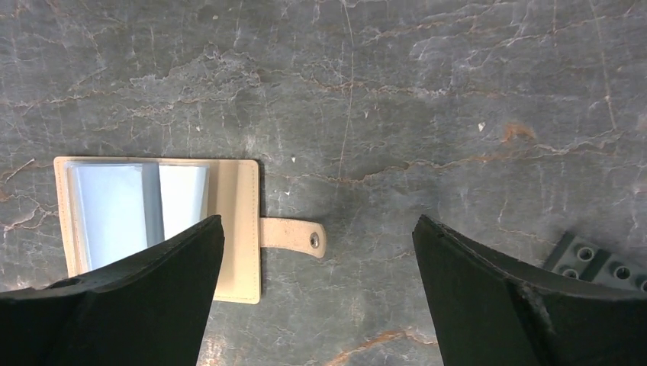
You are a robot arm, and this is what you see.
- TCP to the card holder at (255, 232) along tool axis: 3.8cm.
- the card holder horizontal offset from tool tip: 4.5cm left.
